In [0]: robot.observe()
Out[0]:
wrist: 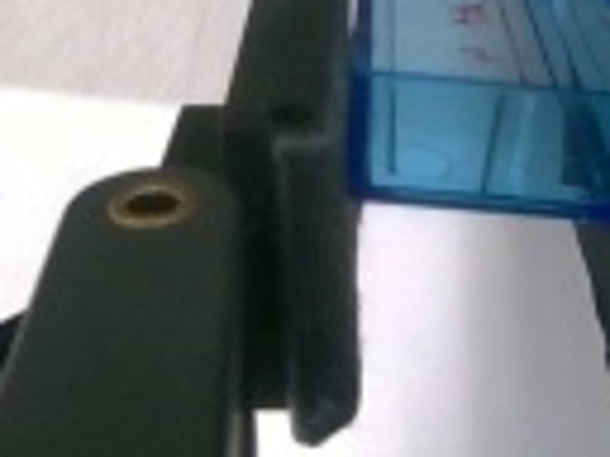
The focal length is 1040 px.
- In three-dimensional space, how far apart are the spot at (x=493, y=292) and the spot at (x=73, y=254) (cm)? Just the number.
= 14.7
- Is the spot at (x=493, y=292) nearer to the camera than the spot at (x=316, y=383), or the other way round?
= spot at (x=316, y=383)
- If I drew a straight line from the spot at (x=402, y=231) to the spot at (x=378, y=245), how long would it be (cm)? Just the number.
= 0.6
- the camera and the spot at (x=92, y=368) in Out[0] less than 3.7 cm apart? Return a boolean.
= False
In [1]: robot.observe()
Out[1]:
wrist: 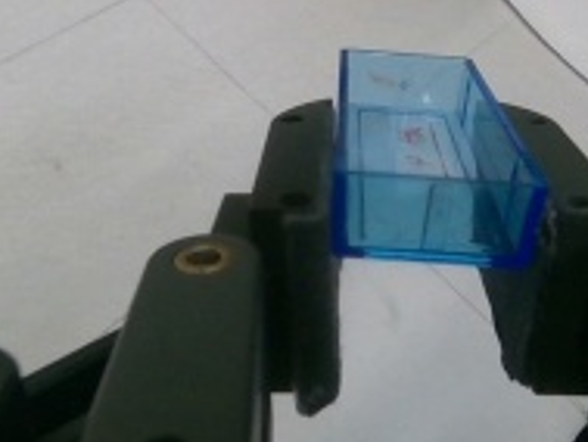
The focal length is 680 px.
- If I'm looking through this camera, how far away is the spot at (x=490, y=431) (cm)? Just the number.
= 17.5
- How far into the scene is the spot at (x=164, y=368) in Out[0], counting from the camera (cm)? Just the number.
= 6.3
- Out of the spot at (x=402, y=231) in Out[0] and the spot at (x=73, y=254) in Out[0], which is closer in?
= spot at (x=73, y=254) in Out[0]
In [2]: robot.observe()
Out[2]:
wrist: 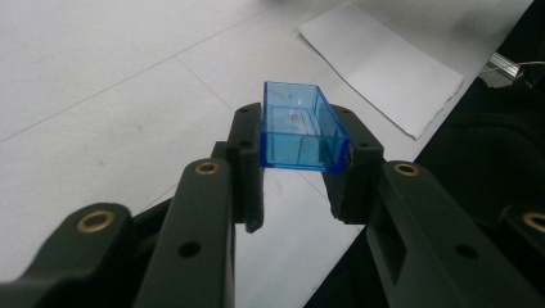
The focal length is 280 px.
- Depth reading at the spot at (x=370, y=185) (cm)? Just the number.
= 9.0
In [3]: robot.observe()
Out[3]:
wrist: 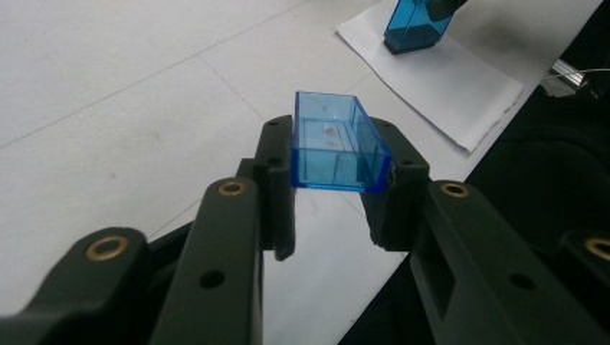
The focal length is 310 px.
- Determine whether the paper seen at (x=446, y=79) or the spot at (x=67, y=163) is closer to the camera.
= spot at (x=67, y=163)
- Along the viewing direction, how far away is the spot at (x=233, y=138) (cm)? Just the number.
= 20.2
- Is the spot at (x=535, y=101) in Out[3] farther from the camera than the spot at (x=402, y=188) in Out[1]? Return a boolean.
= True
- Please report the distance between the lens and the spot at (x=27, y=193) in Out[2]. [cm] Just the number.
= 15.9
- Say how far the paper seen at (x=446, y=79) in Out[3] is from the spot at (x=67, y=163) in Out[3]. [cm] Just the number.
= 28.3
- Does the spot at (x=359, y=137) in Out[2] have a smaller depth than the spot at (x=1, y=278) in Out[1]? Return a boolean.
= True
